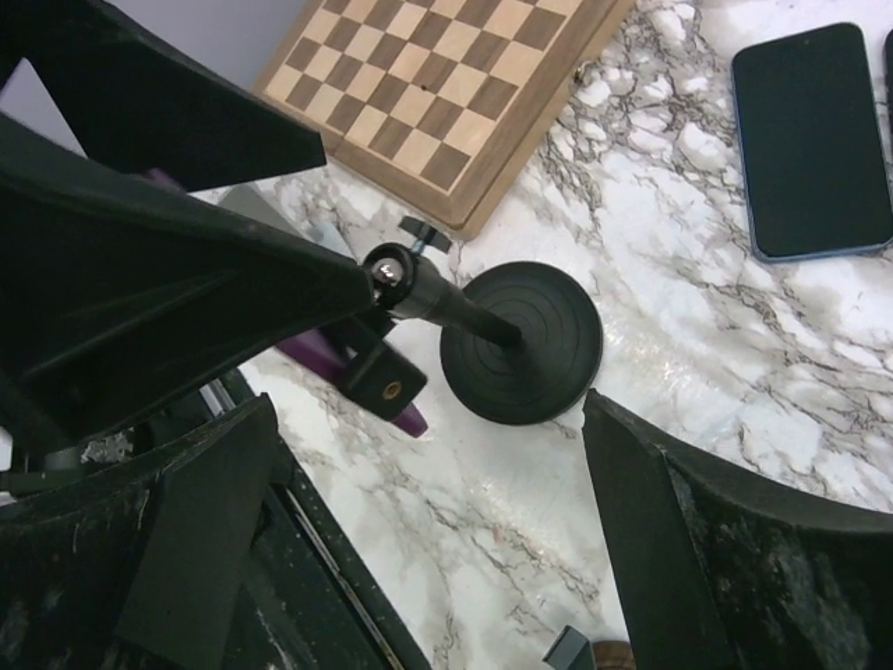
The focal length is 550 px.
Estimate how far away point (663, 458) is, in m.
0.10
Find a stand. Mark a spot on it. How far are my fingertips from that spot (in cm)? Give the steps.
Where the fingertips would meet: pixel (427, 410), depth ≈ 14.9 cm
Stand: pixel (522, 328), depth ≈ 36.6 cm
Forward = object depth − fingertip depth = 36.6 − 14.9 = 21.7 cm
Right of the fingertips ≈ 5.4 cm
Down from the fingertips ≈ -2.6 cm
Distance = √(forward² + right² + down²) = √(21.7² + 5.4² + (-2.6)²) = 22.5 cm
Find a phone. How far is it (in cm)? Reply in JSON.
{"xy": [816, 187], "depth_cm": 31.8}
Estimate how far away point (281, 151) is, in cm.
20.2
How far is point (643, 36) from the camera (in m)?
0.39
